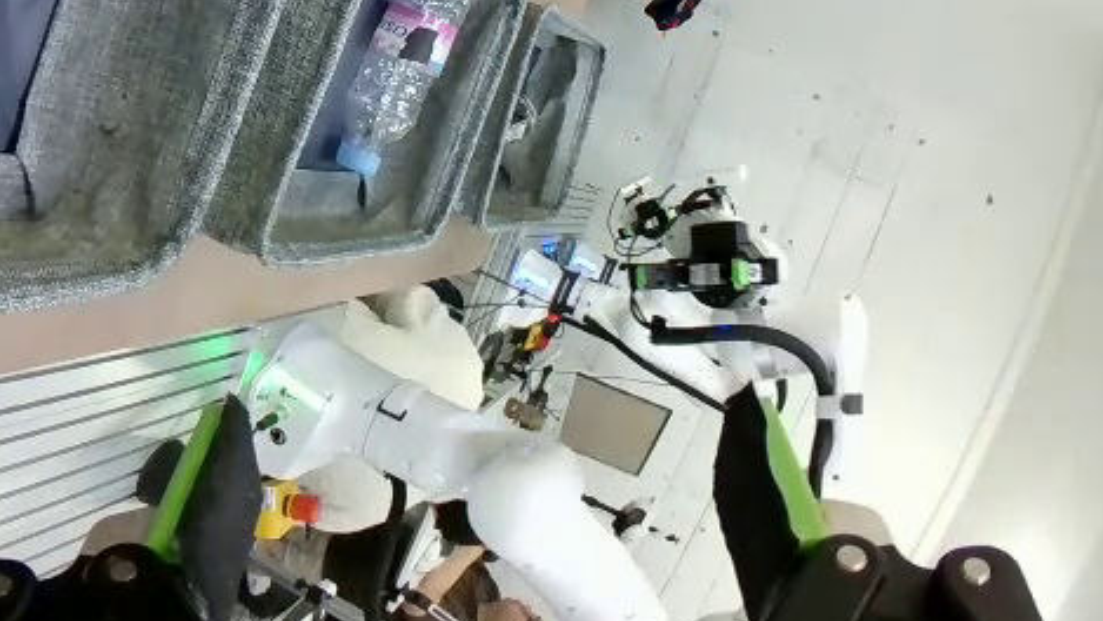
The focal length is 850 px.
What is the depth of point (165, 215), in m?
0.35
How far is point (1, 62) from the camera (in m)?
0.32
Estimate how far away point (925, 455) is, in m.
3.23
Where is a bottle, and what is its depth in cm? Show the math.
Location: (417, 31)
Edge pixels: (369, 50), (434, 79)
Span in pixels = sqrt((434 - 369)^2 + (79 - 50)^2) = 71 px
Physical span ≈ 5.2 cm
Distance = focal length * physical span / span in pixels = 850 * 5.2 / 71 = 62.3 cm
